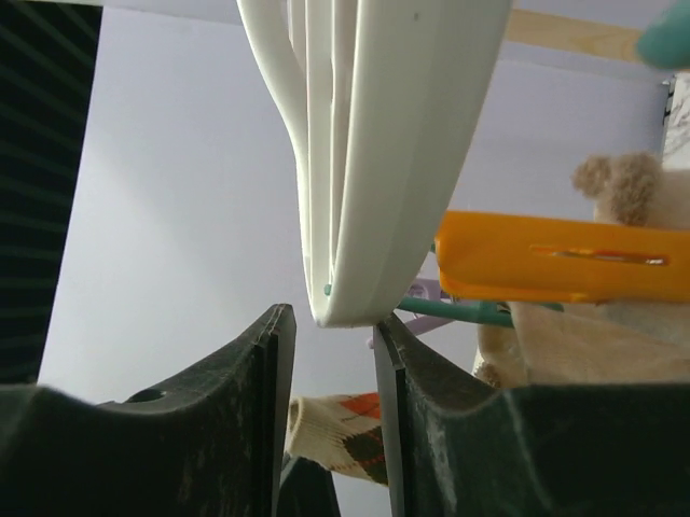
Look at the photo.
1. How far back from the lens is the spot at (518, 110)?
~68.4 cm
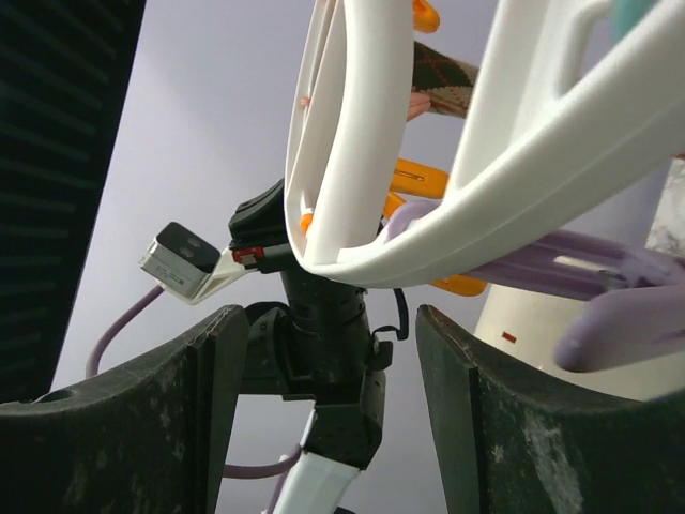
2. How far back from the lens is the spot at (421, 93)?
~23.3 cm
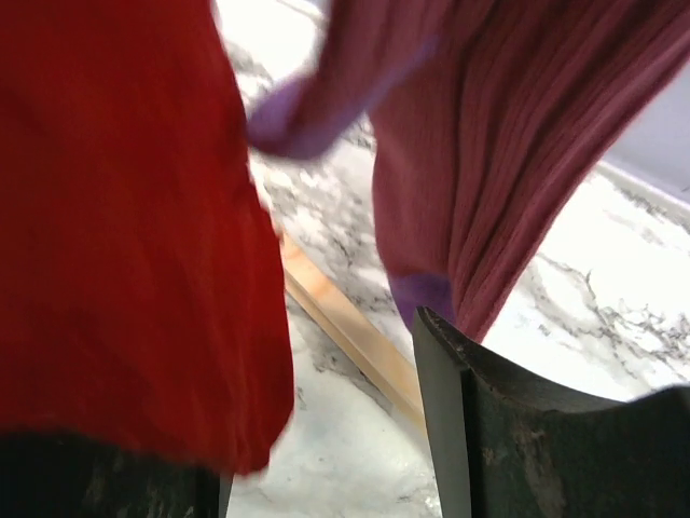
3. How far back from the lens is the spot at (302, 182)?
~27.5 cm
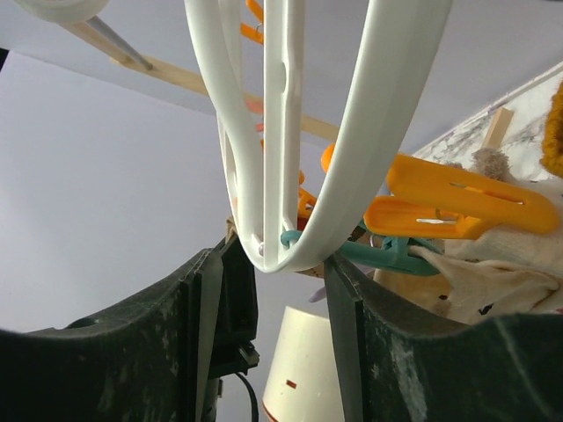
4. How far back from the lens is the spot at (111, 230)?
~72.0 cm
